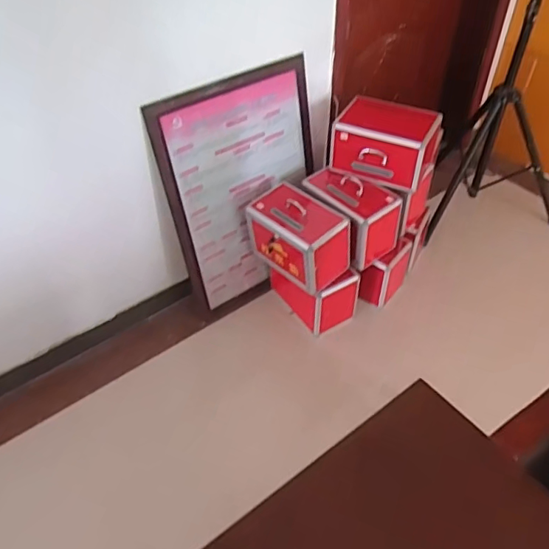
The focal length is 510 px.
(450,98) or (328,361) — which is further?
(450,98)

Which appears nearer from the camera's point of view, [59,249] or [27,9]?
[27,9]

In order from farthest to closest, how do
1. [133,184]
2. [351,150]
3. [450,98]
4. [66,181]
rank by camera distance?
1. [450,98]
2. [351,150]
3. [133,184]
4. [66,181]

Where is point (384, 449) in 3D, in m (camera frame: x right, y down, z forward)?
(0.168, 0.268, 0.783)

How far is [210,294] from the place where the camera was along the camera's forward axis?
1.717m

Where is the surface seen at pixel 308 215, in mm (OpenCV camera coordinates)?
(104, -178, 1554)

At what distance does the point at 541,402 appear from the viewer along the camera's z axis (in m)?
0.984

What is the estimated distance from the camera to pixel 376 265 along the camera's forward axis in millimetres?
1675

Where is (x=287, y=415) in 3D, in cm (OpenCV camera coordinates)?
(4.7, 50.9, 185.5)

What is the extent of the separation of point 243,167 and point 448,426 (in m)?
1.076

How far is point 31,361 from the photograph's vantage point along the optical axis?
1.495 m

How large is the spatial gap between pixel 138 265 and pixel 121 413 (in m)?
0.492

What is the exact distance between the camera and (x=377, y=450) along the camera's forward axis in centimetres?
78.2

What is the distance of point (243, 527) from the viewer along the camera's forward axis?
0.722 meters

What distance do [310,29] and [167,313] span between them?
100.7 centimetres

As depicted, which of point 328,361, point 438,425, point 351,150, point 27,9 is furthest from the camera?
point 328,361

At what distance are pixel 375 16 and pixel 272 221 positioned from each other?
921 millimetres

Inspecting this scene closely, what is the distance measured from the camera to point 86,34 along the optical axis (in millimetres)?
1192

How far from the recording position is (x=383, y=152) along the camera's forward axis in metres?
1.579

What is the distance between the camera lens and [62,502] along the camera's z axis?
1.575m

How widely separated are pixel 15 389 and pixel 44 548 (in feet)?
1.631

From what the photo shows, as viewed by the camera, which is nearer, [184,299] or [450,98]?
[184,299]

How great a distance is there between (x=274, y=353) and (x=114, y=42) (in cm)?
110.9
